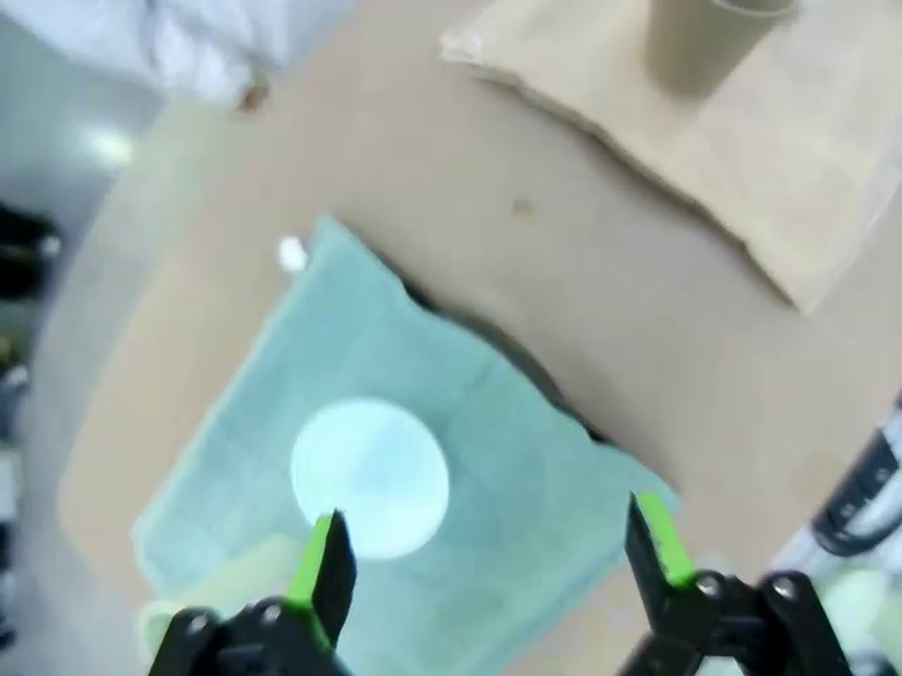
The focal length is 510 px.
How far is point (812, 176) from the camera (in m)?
0.321
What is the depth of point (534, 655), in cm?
39.7
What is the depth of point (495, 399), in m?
0.365
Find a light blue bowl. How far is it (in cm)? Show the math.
Position in the image: (368, 475)
Endpoints: (304, 427), (440, 525)
Apparent size = √((440 − 304)² + (525 − 427)²) = 168 px
Physical size ≈ 11.7 cm
Depth = focal length × physical size ÷ apparent size = 510 × 11.7 ÷ 168 = 35.5 cm
